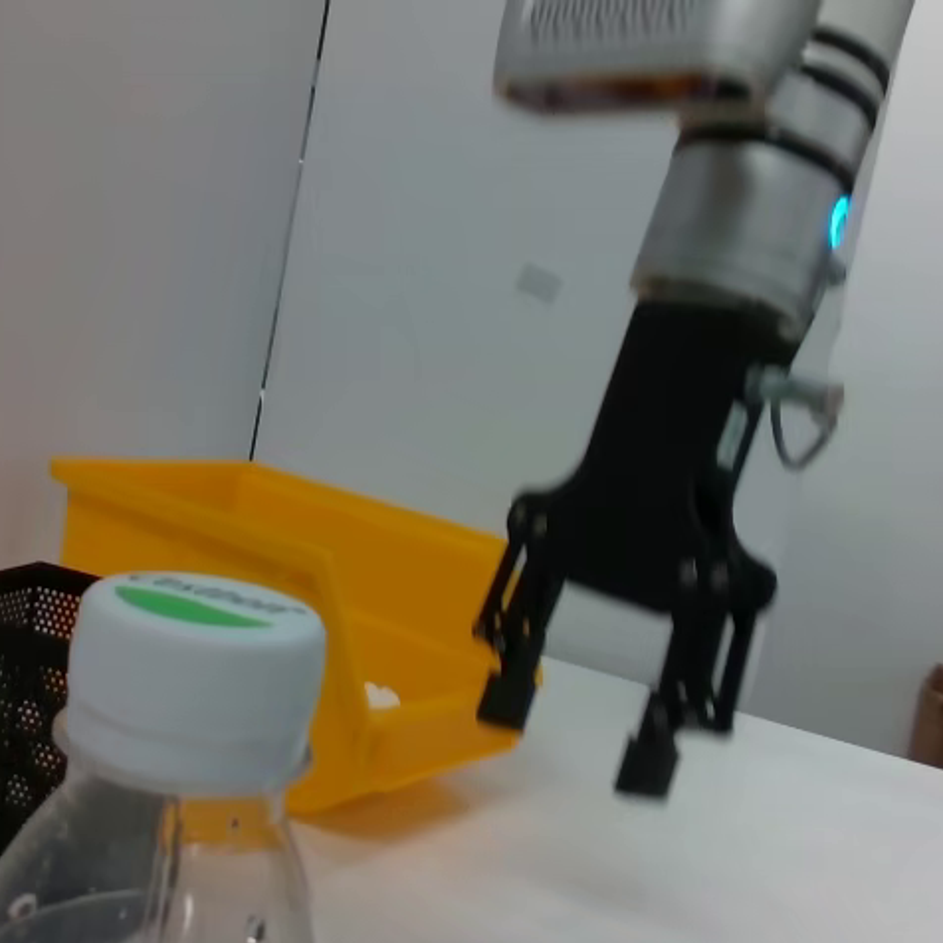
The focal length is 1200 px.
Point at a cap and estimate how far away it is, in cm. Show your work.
Location: (193, 668)
Edges: (70, 664), (316, 706)
Size in pixels = √((316 - 70)² + (706 - 664)²) = 250 px
Actual size ≈ 2.9 cm
Depth = focal length · actual size / size in pixels = 1200 · 2.9 / 250 = 13.9 cm
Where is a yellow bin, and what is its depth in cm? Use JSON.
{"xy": [395, 579], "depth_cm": 64.2}
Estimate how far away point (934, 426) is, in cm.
250.0
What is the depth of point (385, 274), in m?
0.95
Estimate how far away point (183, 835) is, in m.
0.14
